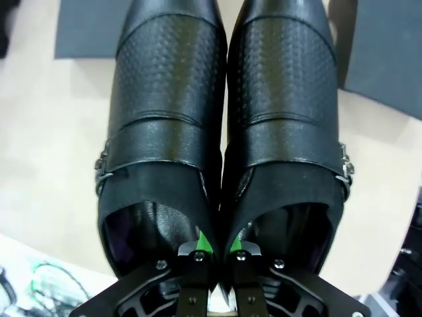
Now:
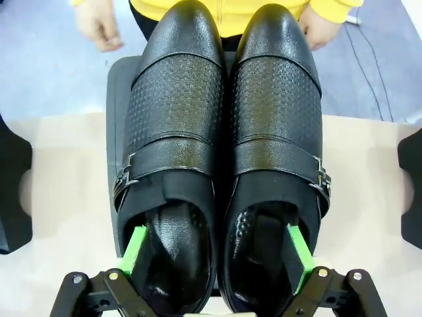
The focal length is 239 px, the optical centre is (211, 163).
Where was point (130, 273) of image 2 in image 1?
on the gripper
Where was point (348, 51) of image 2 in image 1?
out of view
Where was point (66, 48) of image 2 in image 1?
out of view
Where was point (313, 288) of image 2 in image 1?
on the gripper
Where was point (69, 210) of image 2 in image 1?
[37, 31]
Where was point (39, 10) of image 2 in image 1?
out of view
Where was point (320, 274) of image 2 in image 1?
on the gripper
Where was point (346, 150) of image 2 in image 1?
out of view
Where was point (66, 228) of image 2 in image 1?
[31, 45]
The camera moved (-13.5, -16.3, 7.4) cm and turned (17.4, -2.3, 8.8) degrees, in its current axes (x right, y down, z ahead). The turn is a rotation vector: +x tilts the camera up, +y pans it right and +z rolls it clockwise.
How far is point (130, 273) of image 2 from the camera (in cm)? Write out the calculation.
Same point in image 1: it moves with the camera, so can't triangulate
Depth by eye ≈ 9.1 cm
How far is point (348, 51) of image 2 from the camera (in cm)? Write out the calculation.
Same point in image 1: out of view, so can't triangulate
Depth by eye ≈ 124.1 cm
